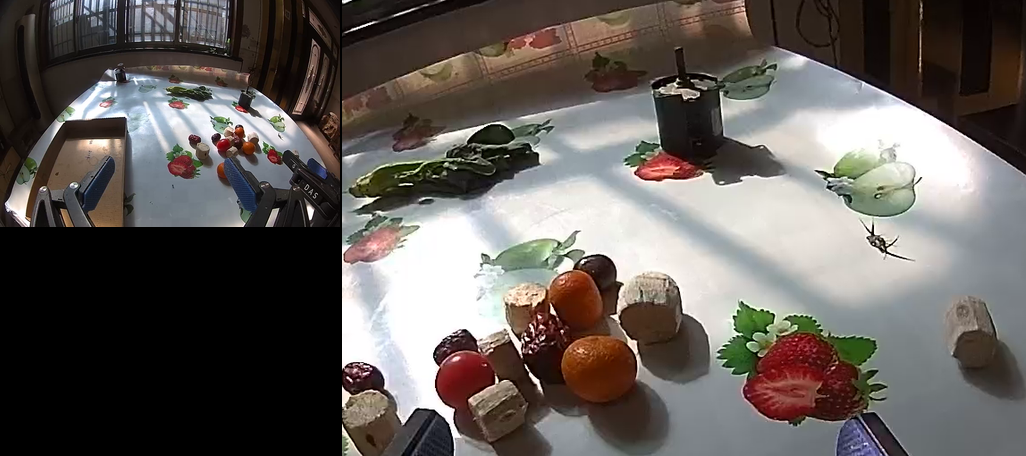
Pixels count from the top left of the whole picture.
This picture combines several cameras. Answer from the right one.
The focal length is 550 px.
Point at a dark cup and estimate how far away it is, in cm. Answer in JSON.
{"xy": [689, 114], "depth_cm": 45.0}
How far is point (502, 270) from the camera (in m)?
0.373
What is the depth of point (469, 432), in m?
0.261
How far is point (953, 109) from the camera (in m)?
1.263
